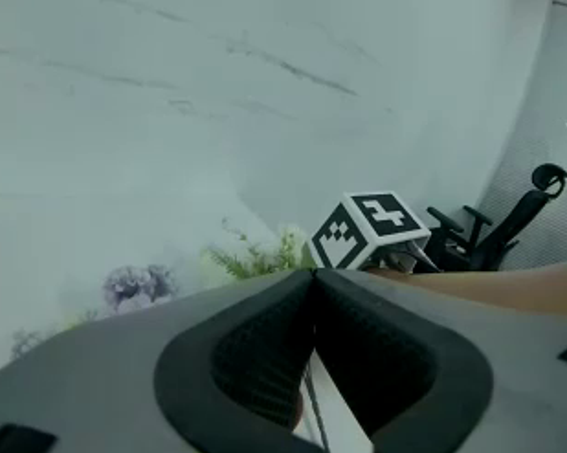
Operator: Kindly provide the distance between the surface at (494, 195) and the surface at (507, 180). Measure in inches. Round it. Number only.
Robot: 7
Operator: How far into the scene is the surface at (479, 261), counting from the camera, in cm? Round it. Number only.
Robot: 155
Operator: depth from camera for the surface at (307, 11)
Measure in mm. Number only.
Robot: 448
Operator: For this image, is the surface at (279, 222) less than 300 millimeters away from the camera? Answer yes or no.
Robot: no
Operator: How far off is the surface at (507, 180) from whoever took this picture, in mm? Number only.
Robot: 1921
